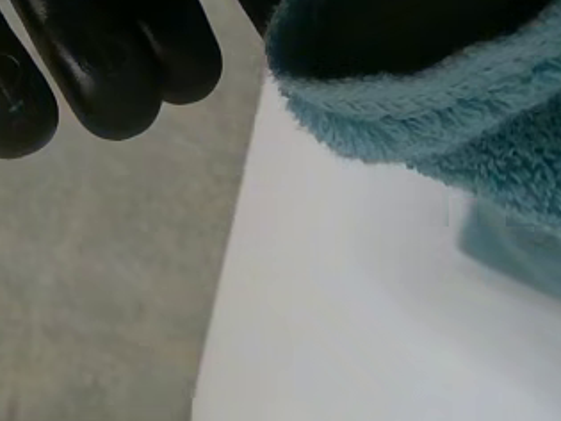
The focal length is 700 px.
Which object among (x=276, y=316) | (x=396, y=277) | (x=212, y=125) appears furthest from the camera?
(x=212, y=125)

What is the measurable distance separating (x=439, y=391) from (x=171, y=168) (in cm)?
30.8

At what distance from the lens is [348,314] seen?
361mm

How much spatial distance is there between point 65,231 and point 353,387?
0.882ft

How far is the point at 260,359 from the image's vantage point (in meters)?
0.454

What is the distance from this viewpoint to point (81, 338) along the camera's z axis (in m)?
0.534

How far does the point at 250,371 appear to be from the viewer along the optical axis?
466 millimetres

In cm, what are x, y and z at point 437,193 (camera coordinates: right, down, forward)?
(6.6, -0.8, 30.8)

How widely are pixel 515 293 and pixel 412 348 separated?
0.065 meters

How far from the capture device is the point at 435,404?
0.934 feet

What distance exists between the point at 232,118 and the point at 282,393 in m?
0.222

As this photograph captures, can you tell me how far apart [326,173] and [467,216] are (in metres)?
0.138

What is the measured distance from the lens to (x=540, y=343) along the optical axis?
239 millimetres

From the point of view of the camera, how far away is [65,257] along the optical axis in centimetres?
51.9

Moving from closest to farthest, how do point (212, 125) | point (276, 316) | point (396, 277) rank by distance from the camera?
point (396, 277)
point (276, 316)
point (212, 125)

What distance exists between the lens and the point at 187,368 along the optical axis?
0.568m

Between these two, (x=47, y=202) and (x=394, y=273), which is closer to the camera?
(x=394, y=273)

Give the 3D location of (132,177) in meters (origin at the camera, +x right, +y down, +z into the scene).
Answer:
(-0.113, -0.025, 0.527)

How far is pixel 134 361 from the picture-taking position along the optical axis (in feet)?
1.813

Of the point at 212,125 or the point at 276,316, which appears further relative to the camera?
the point at 212,125

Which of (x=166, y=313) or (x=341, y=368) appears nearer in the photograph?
(x=341, y=368)

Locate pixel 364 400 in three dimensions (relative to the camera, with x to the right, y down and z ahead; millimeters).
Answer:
(37, 85, 333)

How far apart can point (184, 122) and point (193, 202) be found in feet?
0.208
